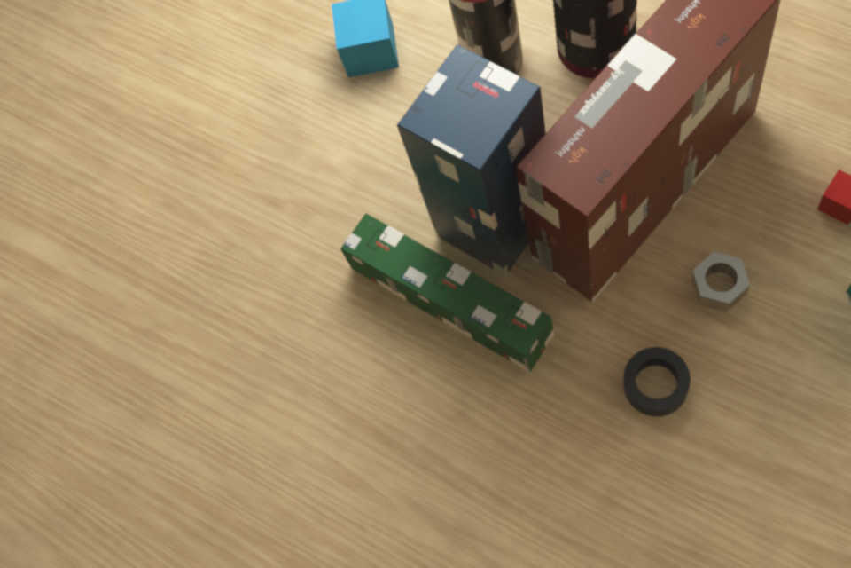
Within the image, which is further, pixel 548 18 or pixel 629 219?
pixel 548 18

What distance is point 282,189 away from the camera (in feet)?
3.254

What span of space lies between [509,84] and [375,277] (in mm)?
224

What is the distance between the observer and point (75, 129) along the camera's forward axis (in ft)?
3.443

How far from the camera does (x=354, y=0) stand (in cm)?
99.6

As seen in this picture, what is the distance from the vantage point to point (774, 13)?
2.663 ft

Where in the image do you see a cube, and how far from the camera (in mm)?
(364, 36), 980 mm

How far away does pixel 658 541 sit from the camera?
834 millimetres

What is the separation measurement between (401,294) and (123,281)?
0.818ft

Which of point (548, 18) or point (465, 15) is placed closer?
point (465, 15)

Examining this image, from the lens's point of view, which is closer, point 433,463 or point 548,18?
point 433,463

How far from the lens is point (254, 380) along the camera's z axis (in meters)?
0.931

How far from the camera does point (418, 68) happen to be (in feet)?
3.331

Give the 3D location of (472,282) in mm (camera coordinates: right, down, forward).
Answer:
(36, -1, 884)

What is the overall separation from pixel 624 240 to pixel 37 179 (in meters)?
0.538

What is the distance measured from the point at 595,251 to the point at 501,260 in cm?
9.7

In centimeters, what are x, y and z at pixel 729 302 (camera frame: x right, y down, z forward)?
(23.4, 1.4, 87.1)

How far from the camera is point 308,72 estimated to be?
3.387ft
